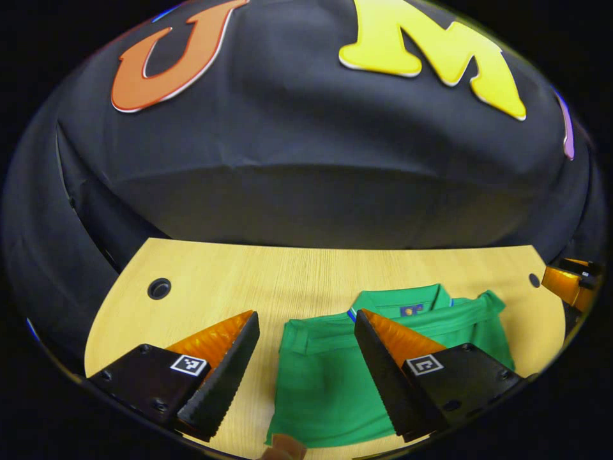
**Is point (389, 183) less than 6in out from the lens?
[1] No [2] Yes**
1

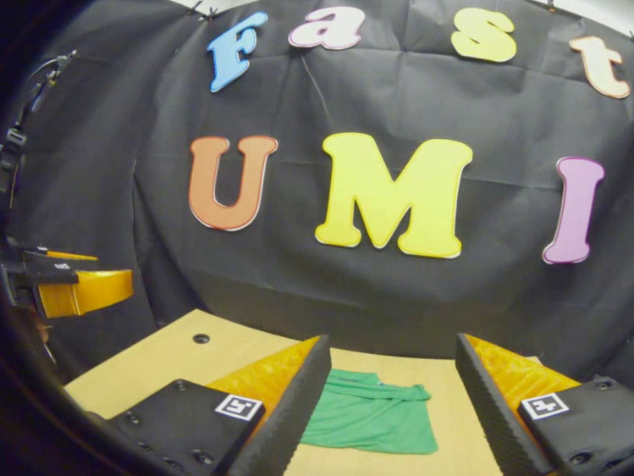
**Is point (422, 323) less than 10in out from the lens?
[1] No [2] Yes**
1

